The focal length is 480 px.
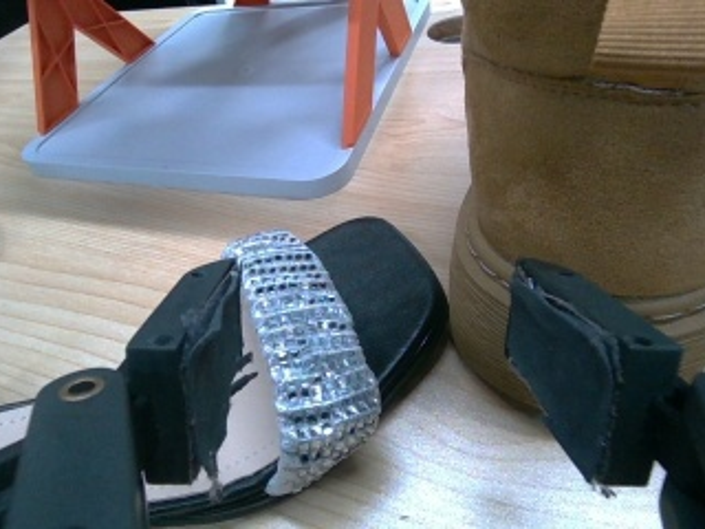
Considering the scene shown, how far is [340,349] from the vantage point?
13.7 centimetres

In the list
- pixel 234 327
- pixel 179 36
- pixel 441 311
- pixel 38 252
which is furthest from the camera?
pixel 179 36

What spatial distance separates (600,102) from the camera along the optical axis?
0.106 metres

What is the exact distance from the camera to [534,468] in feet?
0.493

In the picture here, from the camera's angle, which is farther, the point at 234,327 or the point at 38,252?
the point at 38,252

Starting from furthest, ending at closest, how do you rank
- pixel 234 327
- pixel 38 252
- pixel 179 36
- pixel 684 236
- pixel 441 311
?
pixel 179 36, pixel 38 252, pixel 441 311, pixel 684 236, pixel 234 327

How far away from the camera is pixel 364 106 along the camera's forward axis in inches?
10.59

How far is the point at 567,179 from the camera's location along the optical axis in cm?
11.8

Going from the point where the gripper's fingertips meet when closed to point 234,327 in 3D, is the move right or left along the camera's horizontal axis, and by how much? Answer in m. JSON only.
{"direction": "left", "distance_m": 0.027}

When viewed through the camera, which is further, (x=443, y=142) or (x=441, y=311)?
(x=443, y=142)

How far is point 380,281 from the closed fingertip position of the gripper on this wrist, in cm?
7.6

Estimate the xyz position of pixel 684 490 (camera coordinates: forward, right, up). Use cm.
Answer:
(6.4, 4.4, -3.0)

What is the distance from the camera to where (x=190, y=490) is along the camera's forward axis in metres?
0.139

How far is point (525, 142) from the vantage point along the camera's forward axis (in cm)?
12.3

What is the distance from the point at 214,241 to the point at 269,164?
2.18 inches

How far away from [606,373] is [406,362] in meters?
0.099

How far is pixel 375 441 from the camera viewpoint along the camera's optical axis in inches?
6.40

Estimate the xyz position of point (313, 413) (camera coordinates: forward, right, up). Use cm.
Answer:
(12.8, -1.0, -4.0)

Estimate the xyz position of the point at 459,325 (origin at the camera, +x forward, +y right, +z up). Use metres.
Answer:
(0.169, 0.037, -0.021)

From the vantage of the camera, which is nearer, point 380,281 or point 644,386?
point 644,386

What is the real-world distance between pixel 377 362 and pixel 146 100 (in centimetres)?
29.3

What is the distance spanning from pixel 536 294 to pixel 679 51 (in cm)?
4.2

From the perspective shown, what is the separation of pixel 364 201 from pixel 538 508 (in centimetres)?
15.5

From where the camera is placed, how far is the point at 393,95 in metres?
0.315

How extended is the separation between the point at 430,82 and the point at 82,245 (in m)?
0.237

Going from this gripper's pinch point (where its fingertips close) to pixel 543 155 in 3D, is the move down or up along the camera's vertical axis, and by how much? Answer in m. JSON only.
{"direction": "up", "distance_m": 0.033}

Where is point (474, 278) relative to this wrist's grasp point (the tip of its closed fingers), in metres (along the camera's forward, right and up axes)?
(0.039, 0.034, 0.002)
